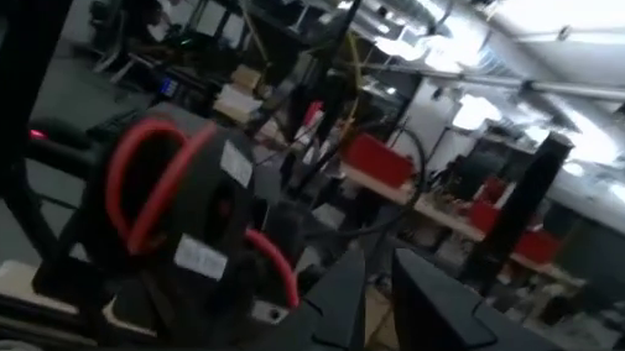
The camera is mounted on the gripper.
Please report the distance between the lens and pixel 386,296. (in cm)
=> Somewhere near 252.0 cm.
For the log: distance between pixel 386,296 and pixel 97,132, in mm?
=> Just about 2011 mm.
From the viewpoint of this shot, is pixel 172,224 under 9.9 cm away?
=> Nope.
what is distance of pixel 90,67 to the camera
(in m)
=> Around 4.338 m.
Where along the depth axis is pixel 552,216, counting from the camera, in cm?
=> About 523.6 cm.
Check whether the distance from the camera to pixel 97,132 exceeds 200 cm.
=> Nope.
